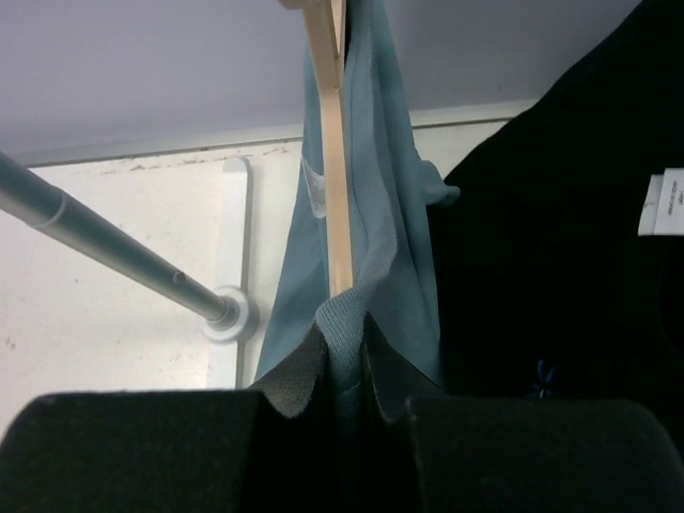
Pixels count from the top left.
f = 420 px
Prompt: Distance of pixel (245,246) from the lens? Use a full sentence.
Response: The distance between the lens and pixel (245,246) is 46.0 cm.

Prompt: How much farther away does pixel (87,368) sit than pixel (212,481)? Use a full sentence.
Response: How much farther pixel (87,368) is than pixel (212,481) from the camera: 42.2 cm.

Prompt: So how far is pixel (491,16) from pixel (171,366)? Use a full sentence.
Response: The distance from pixel (491,16) to pixel (171,366) is 46.1 cm.

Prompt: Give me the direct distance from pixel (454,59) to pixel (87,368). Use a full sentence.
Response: The segment joining pixel (454,59) and pixel (87,368) has a length of 50.6 cm.

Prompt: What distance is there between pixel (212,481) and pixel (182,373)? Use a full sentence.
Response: Pixel (212,481) and pixel (182,373) are 44.7 cm apart.

